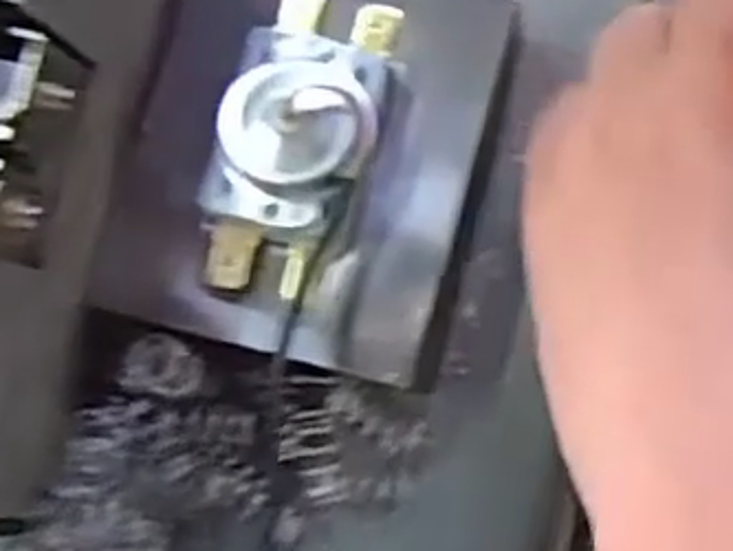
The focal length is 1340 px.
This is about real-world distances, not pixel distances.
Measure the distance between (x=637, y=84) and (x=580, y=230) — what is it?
0.096 ft

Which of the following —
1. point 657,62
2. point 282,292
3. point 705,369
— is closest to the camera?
point 705,369

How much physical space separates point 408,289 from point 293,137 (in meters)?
0.037

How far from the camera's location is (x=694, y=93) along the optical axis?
0.202m

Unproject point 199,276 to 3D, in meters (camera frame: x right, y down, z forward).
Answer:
(-0.032, 0.000, 0.268)

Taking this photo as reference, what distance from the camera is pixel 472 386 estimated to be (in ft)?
0.925

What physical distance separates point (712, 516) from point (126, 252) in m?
0.141

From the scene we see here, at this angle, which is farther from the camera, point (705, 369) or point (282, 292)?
point (282, 292)

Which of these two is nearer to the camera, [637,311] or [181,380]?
[637,311]

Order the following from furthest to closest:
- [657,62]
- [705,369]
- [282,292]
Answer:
[282,292] > [657,62] > [705,369]

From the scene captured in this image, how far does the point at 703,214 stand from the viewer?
0.614 feet

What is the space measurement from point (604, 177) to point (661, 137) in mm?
11

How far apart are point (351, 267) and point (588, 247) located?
77mm

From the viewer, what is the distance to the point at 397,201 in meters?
0.267

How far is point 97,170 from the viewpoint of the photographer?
0.264 metres

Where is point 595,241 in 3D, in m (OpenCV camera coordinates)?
(0.034, -0.005, 0.199)

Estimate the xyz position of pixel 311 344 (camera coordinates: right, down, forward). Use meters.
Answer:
(-0.010, 0.013, 0.264)

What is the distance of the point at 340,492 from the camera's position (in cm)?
27.8

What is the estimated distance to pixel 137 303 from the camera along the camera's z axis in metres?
0.270

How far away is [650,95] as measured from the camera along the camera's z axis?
0.210 m

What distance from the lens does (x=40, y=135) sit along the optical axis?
236 mm
